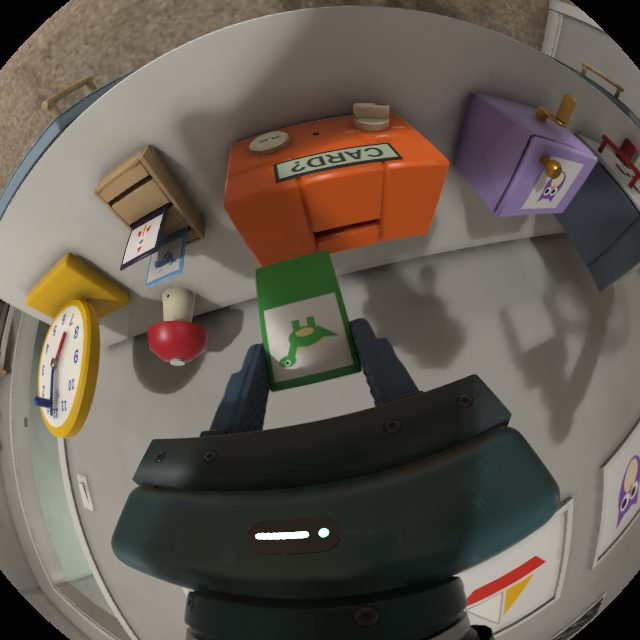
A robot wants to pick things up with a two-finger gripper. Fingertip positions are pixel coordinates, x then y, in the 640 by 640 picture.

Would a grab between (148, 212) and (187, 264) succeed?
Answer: Yes

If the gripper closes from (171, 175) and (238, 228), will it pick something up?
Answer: No

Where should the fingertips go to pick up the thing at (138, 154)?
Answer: [[124, 233], [191, 253]]

